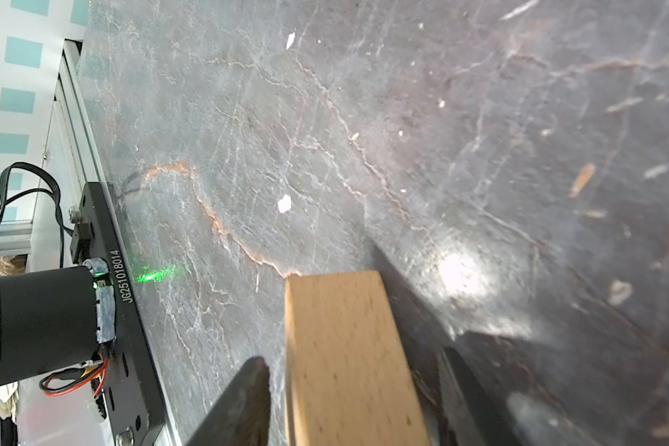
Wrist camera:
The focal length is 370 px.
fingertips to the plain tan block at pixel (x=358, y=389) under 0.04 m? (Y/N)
Y

